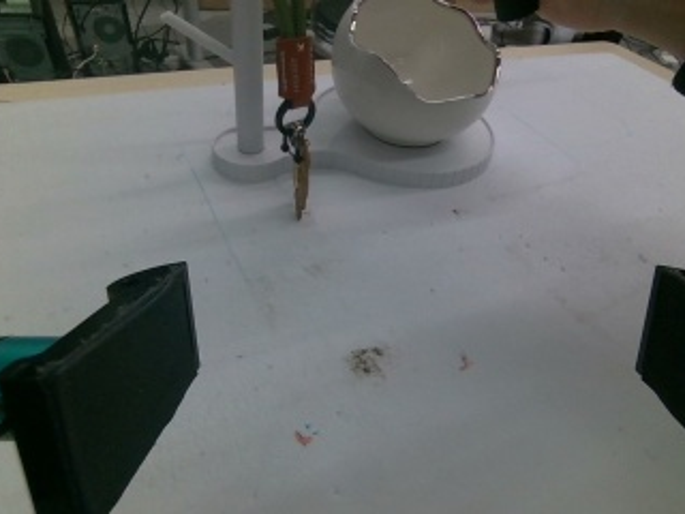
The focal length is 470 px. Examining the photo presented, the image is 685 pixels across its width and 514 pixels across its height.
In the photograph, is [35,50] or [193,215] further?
[35,50]

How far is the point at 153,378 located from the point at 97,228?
27.4 centimetres

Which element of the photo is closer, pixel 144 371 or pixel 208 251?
pixel 144 371

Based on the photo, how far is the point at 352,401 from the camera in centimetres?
23.7

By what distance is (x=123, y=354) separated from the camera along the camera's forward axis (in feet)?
0.207

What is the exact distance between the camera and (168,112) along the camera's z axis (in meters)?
0.420

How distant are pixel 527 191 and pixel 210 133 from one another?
27.5 centimetres

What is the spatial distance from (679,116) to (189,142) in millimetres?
569

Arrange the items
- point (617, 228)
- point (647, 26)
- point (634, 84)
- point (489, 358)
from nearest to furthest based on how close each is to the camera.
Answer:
point (647, 26) → point (489, 358) → point (617, 228) → point (634, 84)

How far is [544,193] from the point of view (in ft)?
1.278

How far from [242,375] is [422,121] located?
0.225 metres

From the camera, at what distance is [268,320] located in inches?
10.59

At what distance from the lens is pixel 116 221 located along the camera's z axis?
31.4cm

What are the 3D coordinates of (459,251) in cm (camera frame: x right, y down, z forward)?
(8.3, -0.4, 32.6)

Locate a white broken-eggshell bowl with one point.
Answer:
(414,73)

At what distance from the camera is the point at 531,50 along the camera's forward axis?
0.659 metres

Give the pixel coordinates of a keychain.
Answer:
(298, 129)

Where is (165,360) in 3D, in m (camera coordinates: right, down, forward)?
(-0.027, 0.016, 0.073)

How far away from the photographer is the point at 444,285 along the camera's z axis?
0.301 m

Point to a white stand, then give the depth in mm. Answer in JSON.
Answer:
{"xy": [249, 73], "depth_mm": 321}
